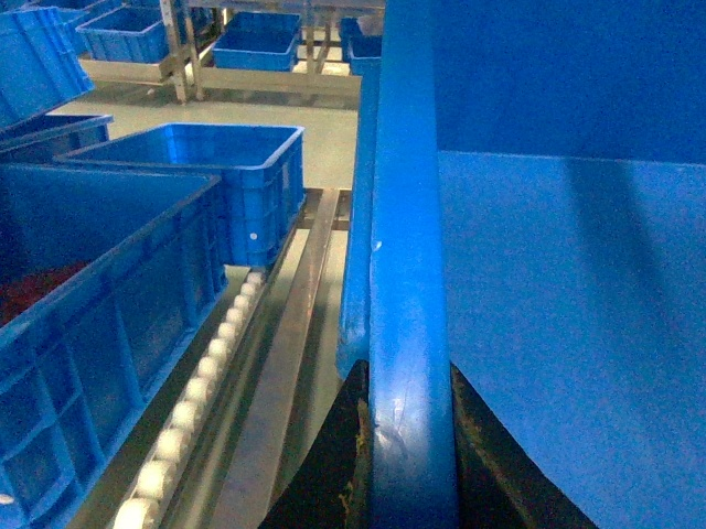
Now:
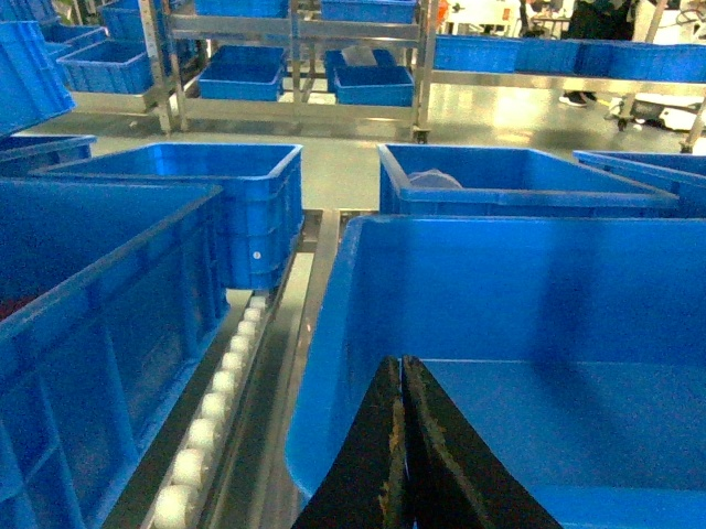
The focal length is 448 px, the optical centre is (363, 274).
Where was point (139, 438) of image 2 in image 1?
[145, 390]
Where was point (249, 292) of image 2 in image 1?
[247, 268]
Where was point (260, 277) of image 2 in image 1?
[257, 255]
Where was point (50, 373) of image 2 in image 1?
[73, 339]
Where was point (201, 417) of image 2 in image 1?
[196, 376]
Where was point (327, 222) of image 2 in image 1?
[325, 201]
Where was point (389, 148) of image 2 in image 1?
hidden
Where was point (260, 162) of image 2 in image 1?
[266, 141]
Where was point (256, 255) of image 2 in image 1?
[253, 236]
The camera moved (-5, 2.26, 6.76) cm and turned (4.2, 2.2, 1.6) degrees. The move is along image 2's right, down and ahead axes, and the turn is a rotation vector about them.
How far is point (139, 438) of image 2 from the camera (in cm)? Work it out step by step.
Same point in image 1: (145, 390)
Lens distortion: small
Corrected for the turn = (145, 390) rotated by (-4.2, -2.2, -1.6) degrees = (122, 435)
Parallax in x = 122 - 139 = -17 px
Pixels from centre = 122 - 363 = -241 px
Depth = (focal length · move right - pixels from centre · move ahead) / parallax = (448 · (-5) - (-241) · 6.76) / (-17) = (-2240 - (-1629.16)) / (-17) = -610.84 / (-17) = 35.9 cm
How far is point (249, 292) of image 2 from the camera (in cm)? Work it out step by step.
Same point in image 1: (247, 268)
Lens distortion: small
Corrected for the turn = (247, 268) rotated by (-4.2, -2.2, -1.6) degrees = (229, 305)
Parallax in x = 229 - 249 = -20 px
Pixels from centre = 229 - 363 = -134 px
Depth = (focal length · move right - pixels from centre · move ahead) / parallax = (448 · (-5) - (-134) · 6.76) / (-20) = (-2240 - (-905.84)) / (-20) = -1334.16 / (-20) = 66.7 cm
